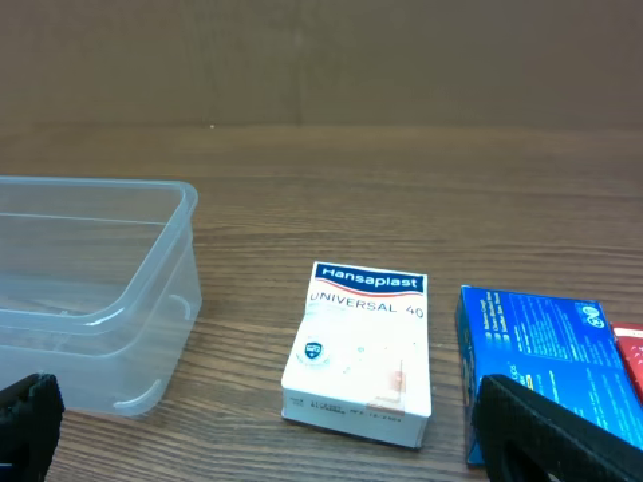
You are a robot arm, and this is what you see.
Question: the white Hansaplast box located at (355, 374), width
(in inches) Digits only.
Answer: 3.0

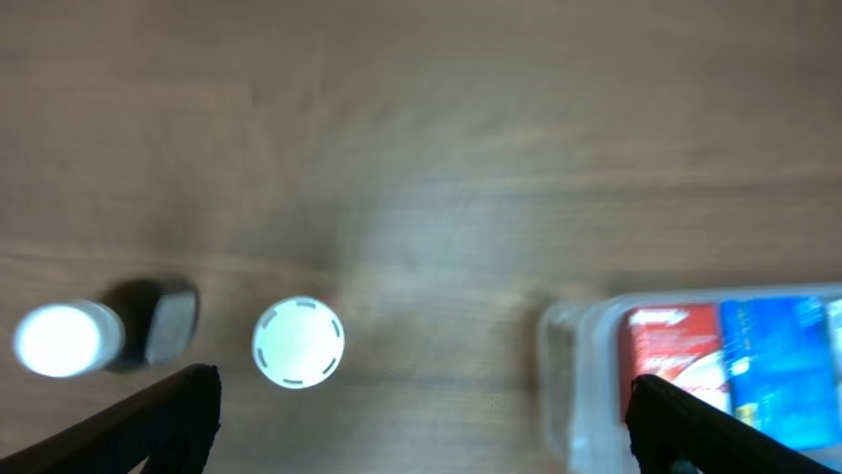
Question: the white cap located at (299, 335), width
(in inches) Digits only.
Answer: 1.4

